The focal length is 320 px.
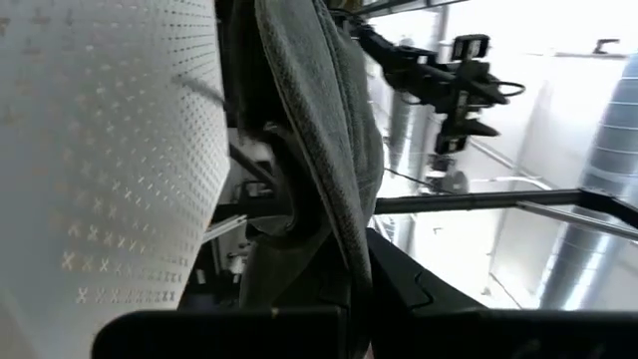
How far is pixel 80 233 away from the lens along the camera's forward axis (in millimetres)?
117

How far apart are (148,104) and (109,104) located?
0.131 feet

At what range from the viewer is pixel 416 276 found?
71 mm

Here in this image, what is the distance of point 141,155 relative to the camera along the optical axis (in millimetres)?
168

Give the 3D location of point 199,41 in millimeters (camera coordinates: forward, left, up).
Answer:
(285, 108, 125)

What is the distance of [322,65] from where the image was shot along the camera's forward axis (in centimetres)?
9.0

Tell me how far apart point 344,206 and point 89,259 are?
10.6 cm

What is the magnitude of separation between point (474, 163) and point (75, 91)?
4.12 meters

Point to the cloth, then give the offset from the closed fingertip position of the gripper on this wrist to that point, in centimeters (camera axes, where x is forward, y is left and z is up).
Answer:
(334, 150), offset (-2.7, 0.7, 2.7)

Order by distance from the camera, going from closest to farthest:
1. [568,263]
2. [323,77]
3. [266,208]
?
1. [323,77]
2. [266,208]
3. [568,263]

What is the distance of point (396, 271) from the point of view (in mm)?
73

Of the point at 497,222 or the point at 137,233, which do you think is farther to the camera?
the point at 497,222

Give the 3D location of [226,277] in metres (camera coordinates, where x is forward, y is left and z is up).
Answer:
(0.904, 0.266, -0.266)

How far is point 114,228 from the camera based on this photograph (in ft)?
0.46

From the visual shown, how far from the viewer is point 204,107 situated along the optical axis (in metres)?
0.30

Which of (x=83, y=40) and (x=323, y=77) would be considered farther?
(x=83, y=40)

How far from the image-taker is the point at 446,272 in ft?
13.64

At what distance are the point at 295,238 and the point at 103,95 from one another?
10.4 centimetres
